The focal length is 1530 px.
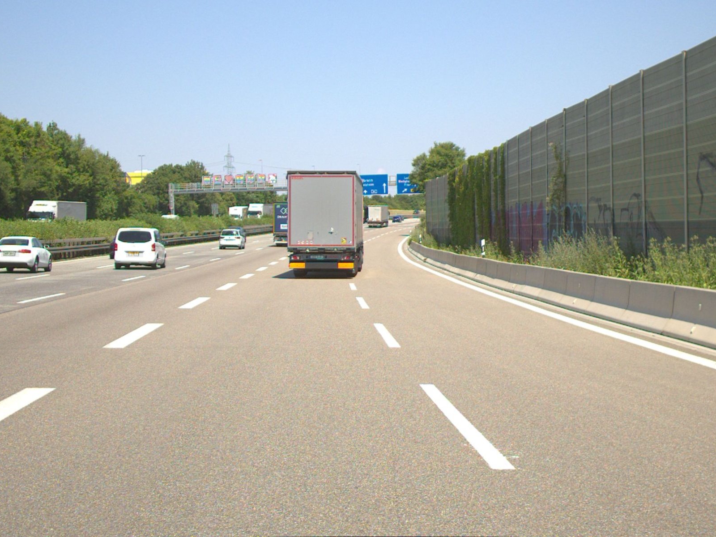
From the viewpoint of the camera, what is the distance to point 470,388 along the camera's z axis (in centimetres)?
1590

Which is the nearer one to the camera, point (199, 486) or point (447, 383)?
point (199, 486)

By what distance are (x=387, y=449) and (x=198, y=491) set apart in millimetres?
2264

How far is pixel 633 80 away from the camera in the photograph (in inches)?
1519

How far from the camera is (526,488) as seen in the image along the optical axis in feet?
31.5

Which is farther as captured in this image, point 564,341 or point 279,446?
point 564,341

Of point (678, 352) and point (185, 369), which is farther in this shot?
point (678, 352)

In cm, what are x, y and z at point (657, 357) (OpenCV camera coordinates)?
(397, 118, 2027)

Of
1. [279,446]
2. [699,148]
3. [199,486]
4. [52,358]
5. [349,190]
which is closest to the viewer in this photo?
[199,486]

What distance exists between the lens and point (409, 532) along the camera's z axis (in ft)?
26.9

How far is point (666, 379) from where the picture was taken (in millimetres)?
17145

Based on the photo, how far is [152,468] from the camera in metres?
10.3

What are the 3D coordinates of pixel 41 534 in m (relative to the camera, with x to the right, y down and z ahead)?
(-1.63, 1.36, 7.94)

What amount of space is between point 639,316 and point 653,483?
62.1ft

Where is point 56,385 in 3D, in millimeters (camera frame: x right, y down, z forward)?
(-3131, 1205, 15963)

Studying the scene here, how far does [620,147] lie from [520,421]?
2881cm

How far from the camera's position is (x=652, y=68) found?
118 ft

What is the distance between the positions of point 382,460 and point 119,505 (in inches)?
95.6

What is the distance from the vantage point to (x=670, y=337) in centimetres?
2441

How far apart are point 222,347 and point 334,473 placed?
37.7 feet

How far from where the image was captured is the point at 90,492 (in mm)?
9307

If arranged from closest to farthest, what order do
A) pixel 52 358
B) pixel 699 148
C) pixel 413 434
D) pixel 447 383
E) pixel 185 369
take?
pixel 413 434 < pixel 447 383 < pixel 185 369 < pixel 52 358 < pixel 699 148

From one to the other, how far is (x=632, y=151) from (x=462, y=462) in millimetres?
29575
